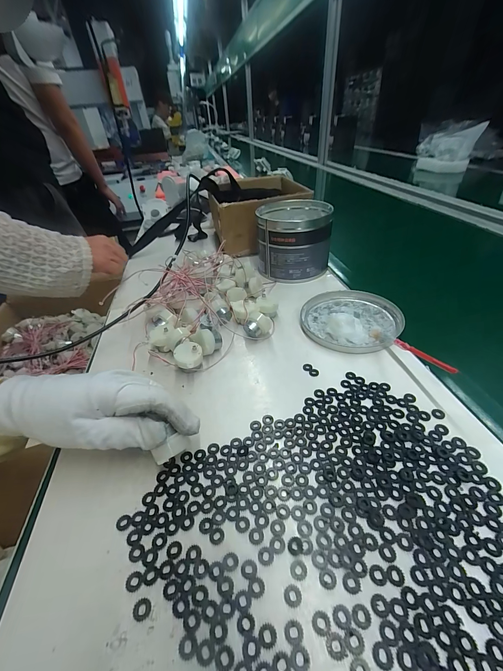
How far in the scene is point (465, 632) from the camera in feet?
0.49

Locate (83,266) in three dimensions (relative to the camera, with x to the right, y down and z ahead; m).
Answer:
(-0.269, -0.109, 0.447)

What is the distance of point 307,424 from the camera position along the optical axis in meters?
0.26

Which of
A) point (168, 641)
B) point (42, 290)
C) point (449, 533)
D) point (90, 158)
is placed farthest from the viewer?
point (90, 158)

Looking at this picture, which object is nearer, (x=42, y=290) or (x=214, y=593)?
(x=214, y=593)

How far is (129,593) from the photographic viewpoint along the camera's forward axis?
172mm

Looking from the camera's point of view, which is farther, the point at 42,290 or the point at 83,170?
the point at 83,170

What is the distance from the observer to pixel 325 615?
6.23 inches

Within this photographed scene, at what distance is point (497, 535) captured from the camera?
18.1 cm

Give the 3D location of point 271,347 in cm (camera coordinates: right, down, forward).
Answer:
(2.6, 1.7, 35.6)

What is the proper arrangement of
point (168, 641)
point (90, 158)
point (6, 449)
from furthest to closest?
point (90, 158) → point (6, 449) → point (168, 641)

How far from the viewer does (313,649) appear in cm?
14.9

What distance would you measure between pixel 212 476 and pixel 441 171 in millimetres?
1452

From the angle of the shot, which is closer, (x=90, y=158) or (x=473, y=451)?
(x=473, y=451)

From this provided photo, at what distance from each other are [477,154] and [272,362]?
5.289ft

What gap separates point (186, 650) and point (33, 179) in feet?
2.75

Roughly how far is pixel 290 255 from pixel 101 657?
0.46 m

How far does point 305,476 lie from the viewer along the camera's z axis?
0.728 ft

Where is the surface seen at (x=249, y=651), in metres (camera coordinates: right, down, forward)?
(-0.001, 0.177, 0.150)

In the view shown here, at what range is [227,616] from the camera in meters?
0.16

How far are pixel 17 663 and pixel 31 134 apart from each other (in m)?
0.87

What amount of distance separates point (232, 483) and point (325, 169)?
63.08 inches

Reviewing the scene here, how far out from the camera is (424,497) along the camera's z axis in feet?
0.67
